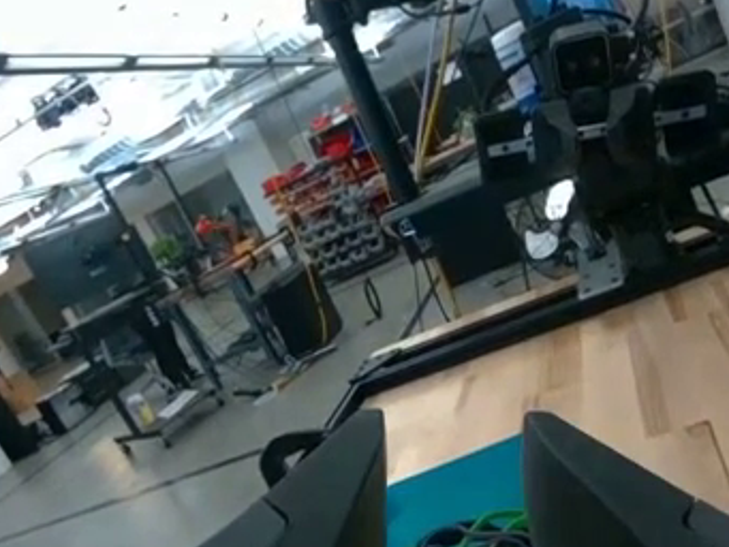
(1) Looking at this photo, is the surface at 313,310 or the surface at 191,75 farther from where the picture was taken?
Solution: The surface at 191,75
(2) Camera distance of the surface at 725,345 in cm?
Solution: 41 cm
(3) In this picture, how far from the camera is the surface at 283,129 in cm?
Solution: 450 cm
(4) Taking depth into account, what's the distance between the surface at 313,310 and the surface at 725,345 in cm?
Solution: 335 cm
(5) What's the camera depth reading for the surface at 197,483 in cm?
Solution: 284 cm
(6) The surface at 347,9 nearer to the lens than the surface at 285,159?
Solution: Yes
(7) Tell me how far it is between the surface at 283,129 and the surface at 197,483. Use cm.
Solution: 244 cm
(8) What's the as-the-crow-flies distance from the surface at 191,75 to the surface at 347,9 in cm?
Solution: 373 cm
